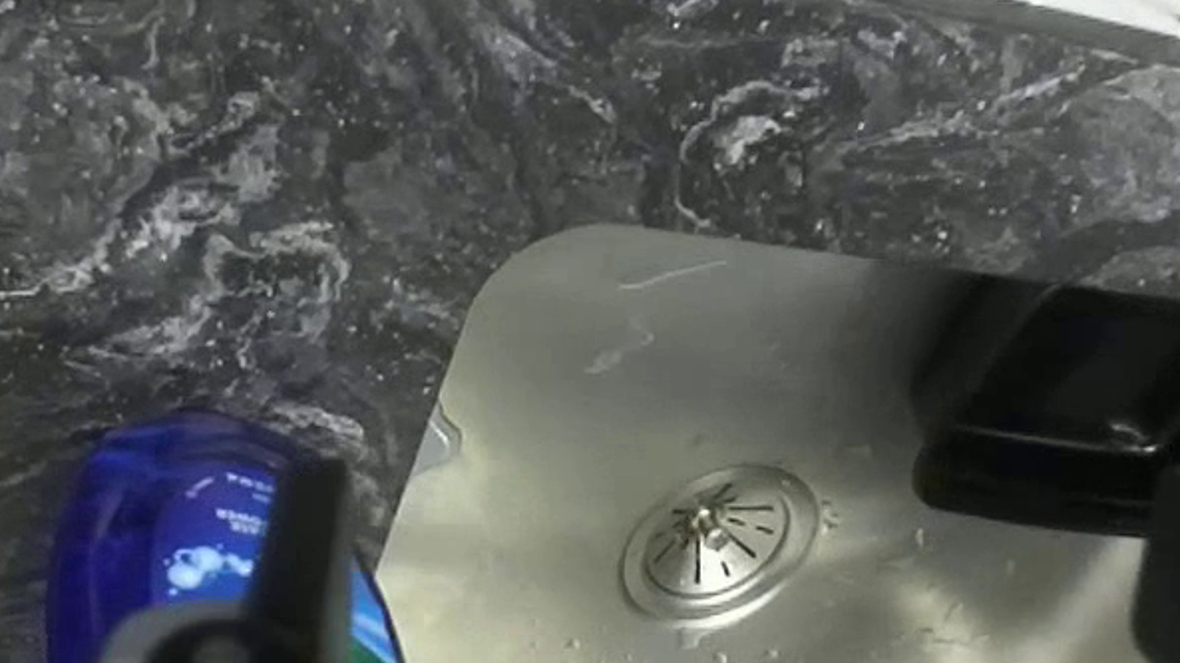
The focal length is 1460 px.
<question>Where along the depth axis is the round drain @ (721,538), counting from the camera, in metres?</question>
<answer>0.805 metres or so.</answer>
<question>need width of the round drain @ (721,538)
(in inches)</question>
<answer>Best guess: 4.4 inches.</answer>
